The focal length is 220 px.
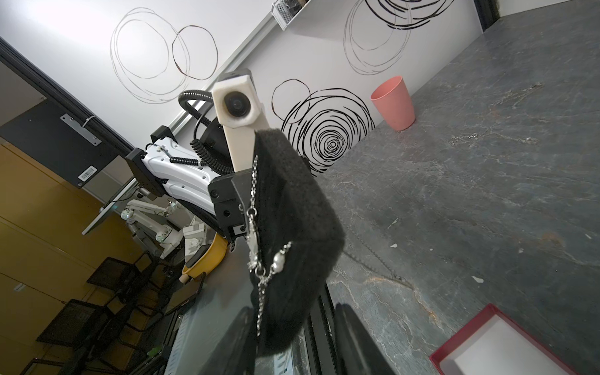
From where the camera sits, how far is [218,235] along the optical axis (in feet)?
2.558

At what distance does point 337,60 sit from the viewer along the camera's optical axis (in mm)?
649

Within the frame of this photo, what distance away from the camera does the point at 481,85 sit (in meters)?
0.480

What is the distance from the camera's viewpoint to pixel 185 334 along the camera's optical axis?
61.3 centimetres

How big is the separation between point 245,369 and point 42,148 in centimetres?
95.4

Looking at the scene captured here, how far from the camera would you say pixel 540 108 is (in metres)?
0.356

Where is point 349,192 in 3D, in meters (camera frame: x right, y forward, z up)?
(0.121, 0.545, -0.012)

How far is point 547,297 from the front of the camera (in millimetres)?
222

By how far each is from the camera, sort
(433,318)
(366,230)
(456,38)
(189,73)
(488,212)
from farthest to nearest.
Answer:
(456,38), (189,73), (366,230), (488,212), (433,318)

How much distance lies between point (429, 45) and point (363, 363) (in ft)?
2.716

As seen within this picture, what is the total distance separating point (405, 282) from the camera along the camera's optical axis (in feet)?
1.044

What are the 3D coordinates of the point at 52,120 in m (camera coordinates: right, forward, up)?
(-0.756, 0.657, 0.189)

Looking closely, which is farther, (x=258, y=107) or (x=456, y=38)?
(x=456, y=38)

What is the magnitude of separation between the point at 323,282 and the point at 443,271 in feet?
0.968

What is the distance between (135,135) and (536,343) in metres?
0.869

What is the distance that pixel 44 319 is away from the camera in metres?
2.242

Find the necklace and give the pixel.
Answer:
(252, 232)

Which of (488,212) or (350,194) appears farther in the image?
(350,194)
